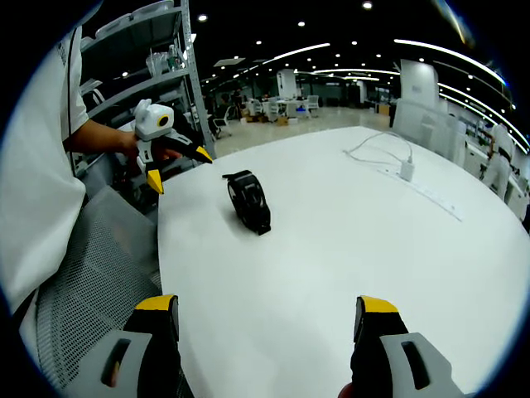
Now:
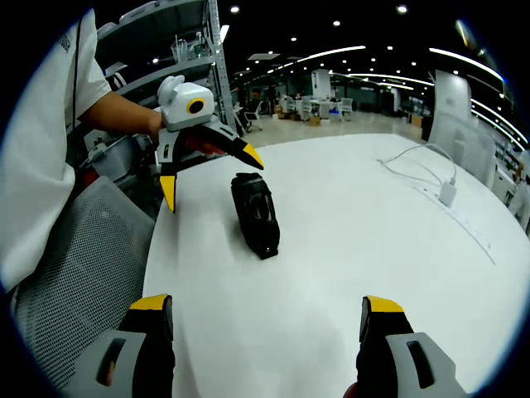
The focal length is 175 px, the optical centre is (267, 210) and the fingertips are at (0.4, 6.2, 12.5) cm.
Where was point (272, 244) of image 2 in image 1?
[265, 222]
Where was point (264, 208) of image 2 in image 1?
[258, 194]
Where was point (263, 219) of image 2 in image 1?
[258, 203]
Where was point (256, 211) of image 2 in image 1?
[252, 196]
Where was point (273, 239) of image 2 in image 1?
[266, 218]
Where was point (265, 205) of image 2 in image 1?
[258, 191]
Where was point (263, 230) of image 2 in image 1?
[257, 213]
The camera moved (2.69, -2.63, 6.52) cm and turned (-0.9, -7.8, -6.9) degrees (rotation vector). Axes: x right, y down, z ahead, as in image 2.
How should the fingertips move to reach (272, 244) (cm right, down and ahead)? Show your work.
Same point in image 1: (265, 222)
Lens distortion: small
With the camera's turn undone = (265, 222) rotated by (0.9, 7.8, 6.9) degrees = (288, 220)
Parallax in y = 220 − 244 = -24 px
Pixels from centre = 220 − 210 = 10 px
Depth = (focal length × move down − pixels from centre × move ahead) ÷ parallax = (175 × (-2.63) − 10 × 6.52) ÷ (-24) = (-460.25 − 65.2) ÷ (-24) = -525.45 ÷ (-24) = 21.9 cm
Right of the camera = (x − centre x) × depth ÷ focal length = (272 − 267) × 21.9 ÷ 175 = 0.6 cm
Down from the camera = (y − centre y) × depth ÷ focal length = (244 − 210) × 21.9 ÷ 175 = 4.3 cm
Offset = (right, down, depth) − fingertips = (0.6, 4.3, 21.9) − (0.4, 6.2, 12.5) = (0.2, -1.9, 9.4) cm
Would the fingertips close on that exact spot? no
